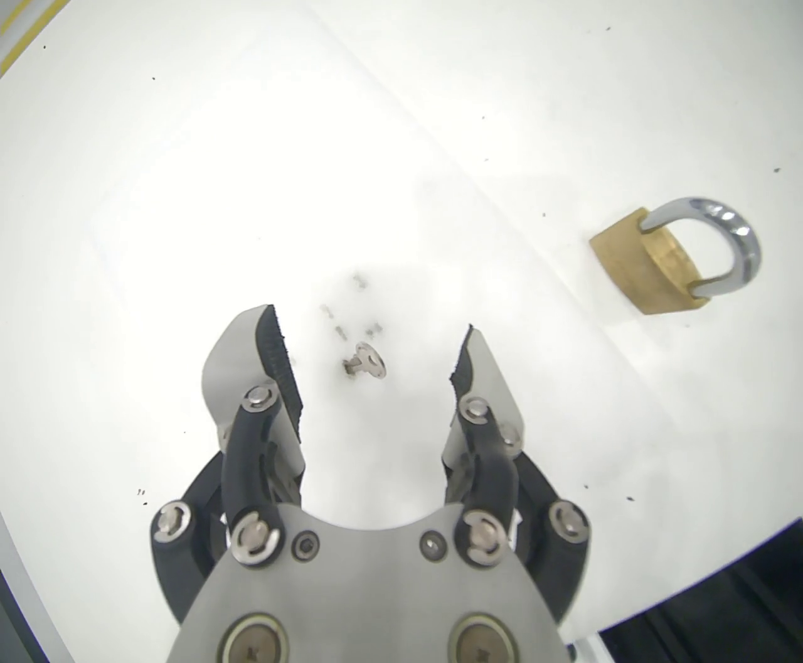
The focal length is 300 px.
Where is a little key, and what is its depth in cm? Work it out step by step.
Pixel: (365, 360)
Endpoints: (353, 355), (381, 379)
Size in the image = √((381 - 353)² + (379 - 355)²) = 37 px
Physical size ≈ 1.9 cm
Distance = focal length · physical size / size in the image = 300 · 1.9 / 37 = 15.4 cm
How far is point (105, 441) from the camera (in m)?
0.20
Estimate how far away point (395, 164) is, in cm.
16.3
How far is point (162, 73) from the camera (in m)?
0.19
